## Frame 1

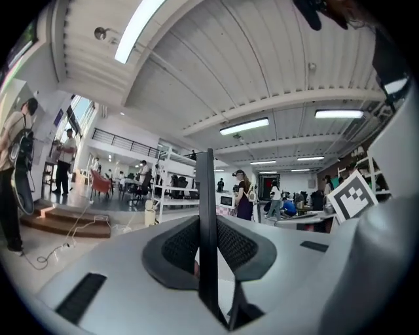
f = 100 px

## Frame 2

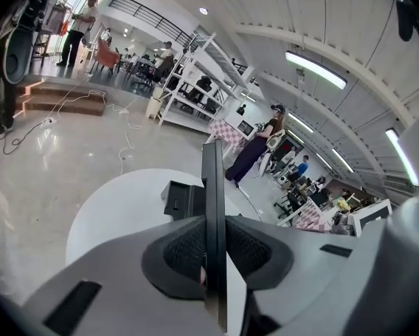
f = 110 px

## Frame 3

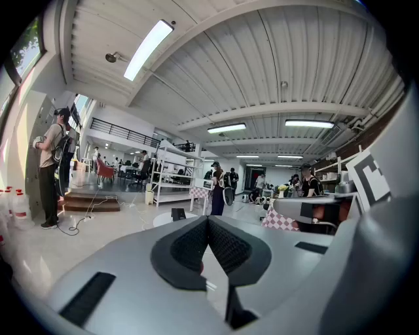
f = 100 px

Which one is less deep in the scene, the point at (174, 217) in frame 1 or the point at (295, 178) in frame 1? the point at (174, 217) in frame 1
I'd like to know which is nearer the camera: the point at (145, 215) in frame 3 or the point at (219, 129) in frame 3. the point at (145, 215) in frame 3
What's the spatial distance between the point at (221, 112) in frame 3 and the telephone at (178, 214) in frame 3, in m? 2.61 metres
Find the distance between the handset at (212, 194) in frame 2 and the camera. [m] 0.10 metres
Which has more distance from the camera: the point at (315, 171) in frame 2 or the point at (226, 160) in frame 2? the point at (315, 171) in frame 2
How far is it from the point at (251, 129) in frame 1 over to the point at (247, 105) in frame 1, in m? 1.02 metres
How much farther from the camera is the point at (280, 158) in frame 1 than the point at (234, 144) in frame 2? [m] 2.45 metres
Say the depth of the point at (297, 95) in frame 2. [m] 2.33 metres
